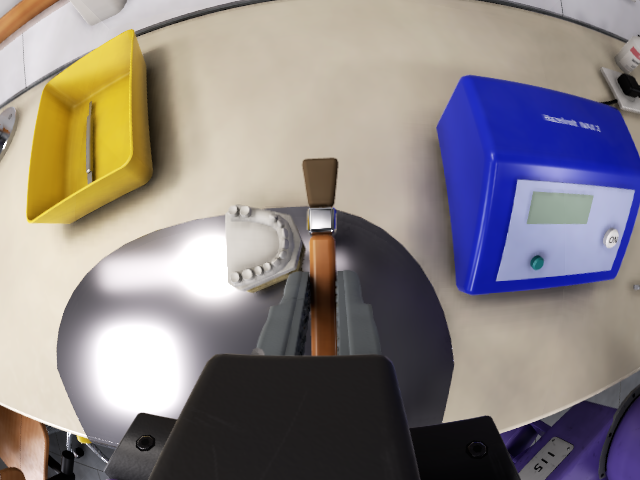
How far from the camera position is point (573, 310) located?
0.832 feet

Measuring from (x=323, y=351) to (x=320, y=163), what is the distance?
103mm

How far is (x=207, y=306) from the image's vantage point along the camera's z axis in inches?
10.87

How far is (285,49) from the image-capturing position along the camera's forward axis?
338mm

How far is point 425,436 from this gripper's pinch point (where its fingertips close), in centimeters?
11.8

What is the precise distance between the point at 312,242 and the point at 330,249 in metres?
0.010

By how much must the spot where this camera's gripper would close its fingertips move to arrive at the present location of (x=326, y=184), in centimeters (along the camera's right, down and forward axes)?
(0.2, -5.5, 0.6)

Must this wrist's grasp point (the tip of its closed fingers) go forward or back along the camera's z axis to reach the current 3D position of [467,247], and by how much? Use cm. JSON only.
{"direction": "forward", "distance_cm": 6.2}

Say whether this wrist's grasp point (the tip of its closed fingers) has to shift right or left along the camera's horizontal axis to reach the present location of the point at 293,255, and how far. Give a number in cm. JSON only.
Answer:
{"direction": "left", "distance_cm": 2.2}

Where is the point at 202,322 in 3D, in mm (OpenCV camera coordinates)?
(-111, 78, 273)

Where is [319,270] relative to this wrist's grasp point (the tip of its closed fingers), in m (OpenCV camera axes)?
(-0.002, -0.008, -0.005)

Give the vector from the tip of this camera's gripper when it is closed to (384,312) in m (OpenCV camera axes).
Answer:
(0.055, 0.040, 0.100)

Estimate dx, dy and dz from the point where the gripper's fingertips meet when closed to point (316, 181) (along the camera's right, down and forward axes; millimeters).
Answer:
(-4, -57, 6)

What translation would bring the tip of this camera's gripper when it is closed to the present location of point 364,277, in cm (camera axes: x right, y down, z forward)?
(3.8, 0.9, 10.8)

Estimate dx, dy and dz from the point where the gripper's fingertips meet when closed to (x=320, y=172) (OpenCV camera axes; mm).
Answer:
(-2, -63, 7)

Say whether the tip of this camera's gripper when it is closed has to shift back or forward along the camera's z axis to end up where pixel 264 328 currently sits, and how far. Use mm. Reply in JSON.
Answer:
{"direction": "back", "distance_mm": 55}

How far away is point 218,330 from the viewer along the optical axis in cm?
27.1

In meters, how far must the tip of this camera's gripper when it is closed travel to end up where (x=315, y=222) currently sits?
0.034

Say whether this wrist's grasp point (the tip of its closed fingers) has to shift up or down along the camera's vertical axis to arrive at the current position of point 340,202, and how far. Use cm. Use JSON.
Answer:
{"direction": "up", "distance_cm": 6.0}
